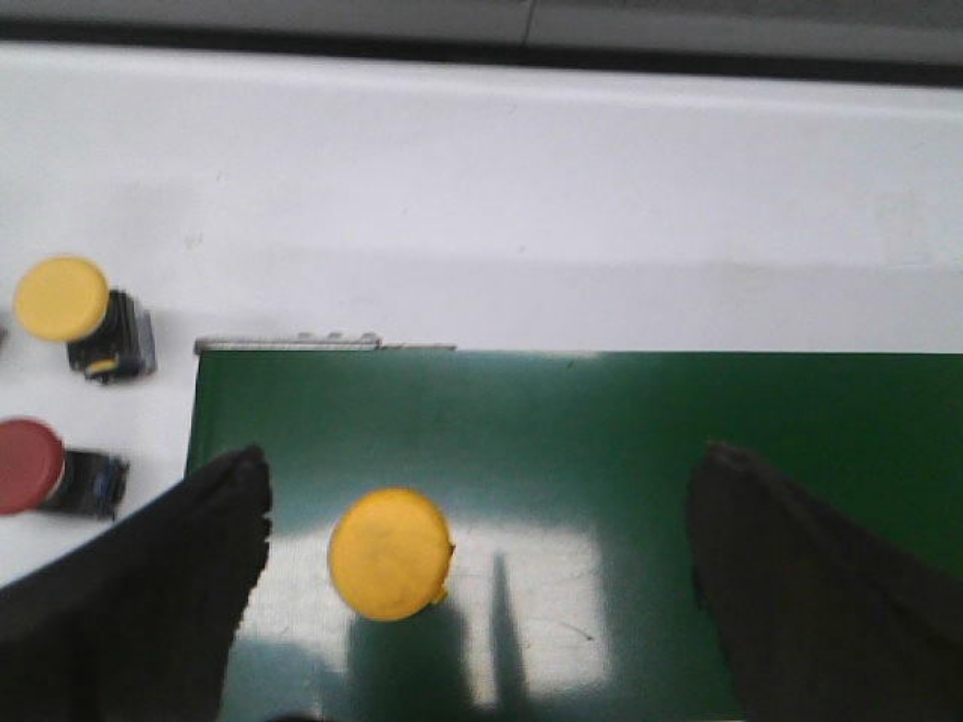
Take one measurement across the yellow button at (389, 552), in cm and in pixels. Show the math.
Actual size ≈ 3.4 cm
Endpoints: (361, 496), (418, 610)
Apparent size = √((418 − 361)² + (610 − 496)²) = 127 px
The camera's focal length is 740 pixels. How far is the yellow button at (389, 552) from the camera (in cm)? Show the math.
Depth = focal length × actual size / apparent size = 740 × 3.4 / 127 = 19.8 cm
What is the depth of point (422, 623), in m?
0.29
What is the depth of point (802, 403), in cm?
32.5
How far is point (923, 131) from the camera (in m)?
0.46
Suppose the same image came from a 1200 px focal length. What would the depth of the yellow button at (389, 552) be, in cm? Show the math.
Depth = focal length × actual size / apparent size = 1200 × 3.4 / 127 = 32.1 cm
